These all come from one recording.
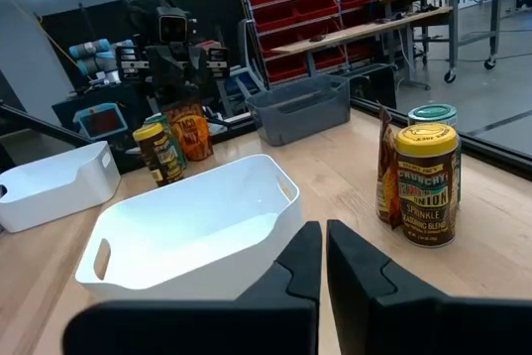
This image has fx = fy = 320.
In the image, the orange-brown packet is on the right.
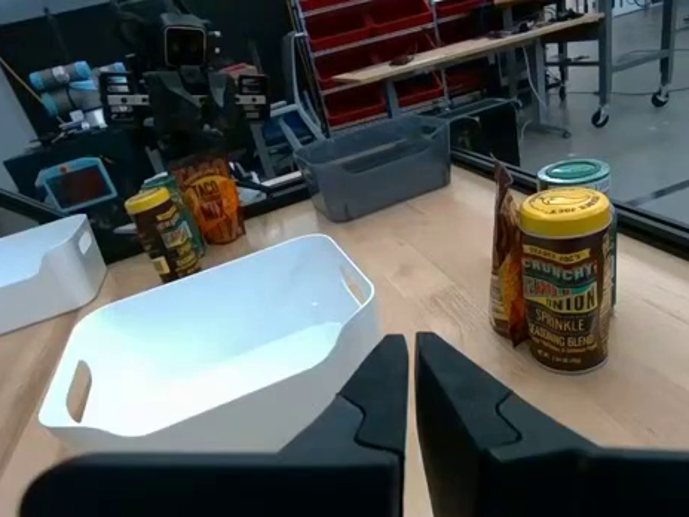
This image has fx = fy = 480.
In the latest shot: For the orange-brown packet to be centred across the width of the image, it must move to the left.
